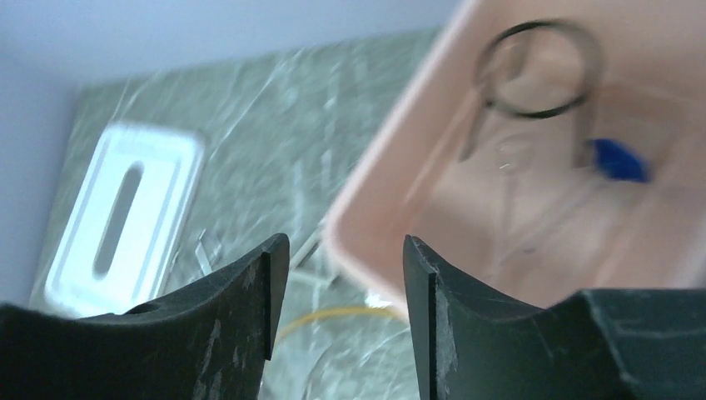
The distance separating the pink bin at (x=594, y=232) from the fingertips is 0.296 m.
